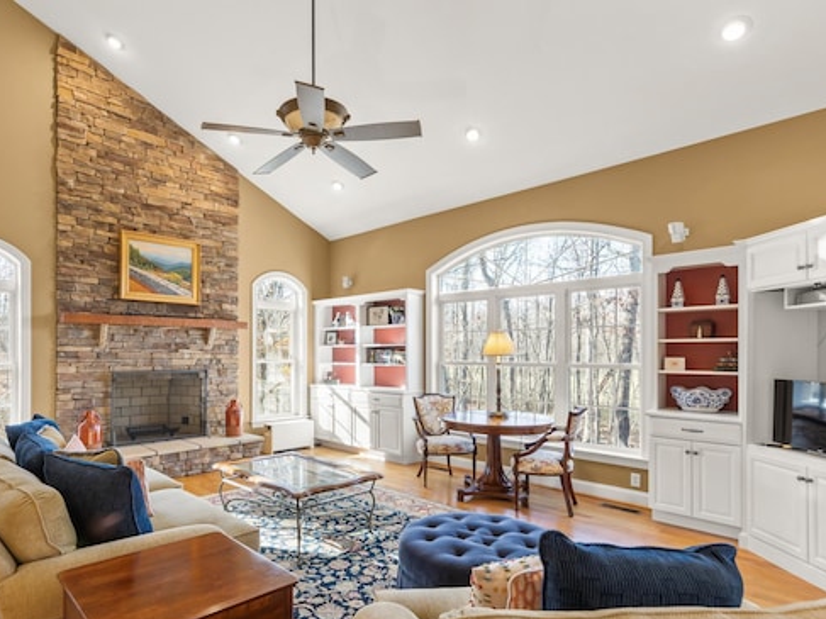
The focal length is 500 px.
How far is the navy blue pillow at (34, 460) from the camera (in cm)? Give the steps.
Edges: (41, 436), (25, 470)
Actual size ≈ 19.2 cm
Apparent size = √((41 − 25)² + (470 − 436)²) = 38 px
Depth = focal length × actual size / apparent size = 500 × 19.2 / 38 = 252.6 cm
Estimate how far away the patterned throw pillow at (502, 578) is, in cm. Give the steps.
Edges: (469, 581), (542, 581)
Actual size ≈ 18.1 cm
Apparent size = 542 − 469 = 73 px
Depth = focal length × actual size / apparent size = 500 × 18.1 / 73 = 124.0 cm
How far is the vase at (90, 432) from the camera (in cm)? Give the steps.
Edges: (88, 409), (90, 450)
Actual size ≈ 41.3 cm
Apparent size = √((90 − 88)² + (450 − 409)²) = 41 px
Depth = focal length × actual size / apparent size = 500 × 41.3 / 41 = 503.7 cm
